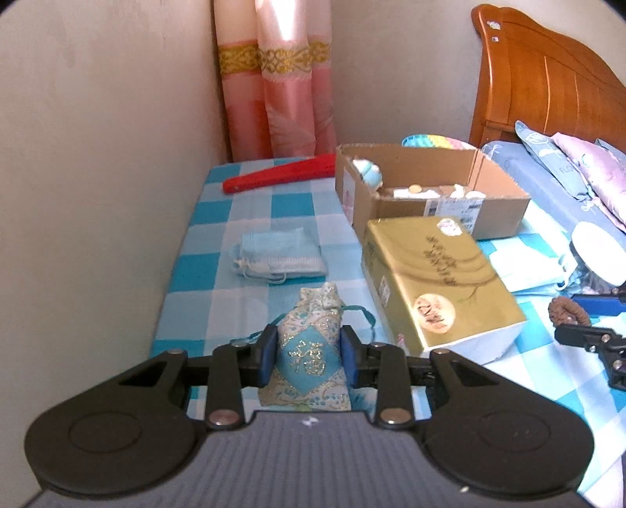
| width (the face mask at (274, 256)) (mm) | 51 |
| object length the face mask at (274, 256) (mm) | 86 |
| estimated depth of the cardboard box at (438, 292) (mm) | 190 |
